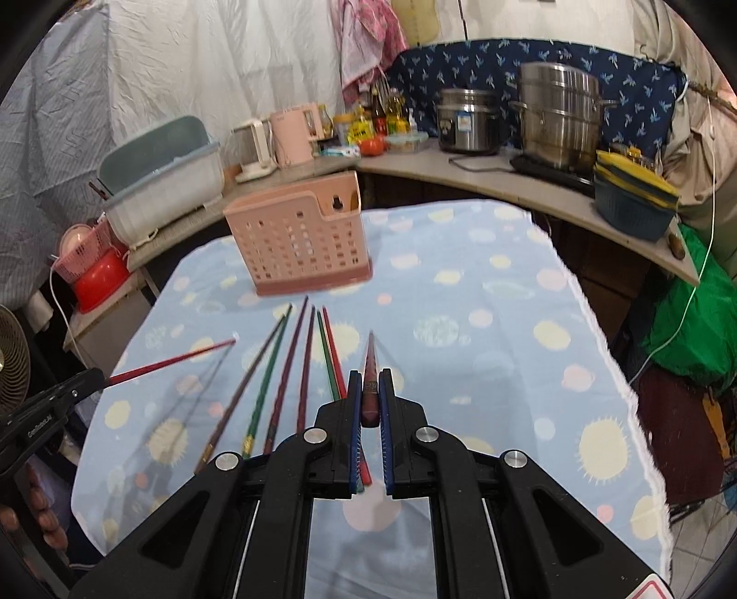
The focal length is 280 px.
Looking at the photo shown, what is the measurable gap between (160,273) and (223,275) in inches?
13.66

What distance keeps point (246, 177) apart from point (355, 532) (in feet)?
3.452

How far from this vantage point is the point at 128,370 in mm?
341

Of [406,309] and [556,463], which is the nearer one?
[556,463]

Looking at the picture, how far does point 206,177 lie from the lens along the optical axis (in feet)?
2.211

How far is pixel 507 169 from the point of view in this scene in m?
0.746

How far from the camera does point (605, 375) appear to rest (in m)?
0.227

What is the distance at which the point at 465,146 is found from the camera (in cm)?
88.3

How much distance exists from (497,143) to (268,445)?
116.2 cm

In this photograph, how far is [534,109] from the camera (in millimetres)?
546

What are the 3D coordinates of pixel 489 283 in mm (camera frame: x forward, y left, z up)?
(368, -164, 37)

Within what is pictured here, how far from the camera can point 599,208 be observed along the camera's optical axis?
492 mm

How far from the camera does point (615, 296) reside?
586mm

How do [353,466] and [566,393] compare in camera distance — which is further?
[566,393]

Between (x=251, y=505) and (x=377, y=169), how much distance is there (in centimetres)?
94.6

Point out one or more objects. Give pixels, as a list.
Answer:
- dark red chopstick (370,369)

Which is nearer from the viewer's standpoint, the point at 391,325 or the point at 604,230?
the point at 391,325

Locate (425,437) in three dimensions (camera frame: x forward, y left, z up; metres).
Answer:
(0.074, -0.016, -0.036)
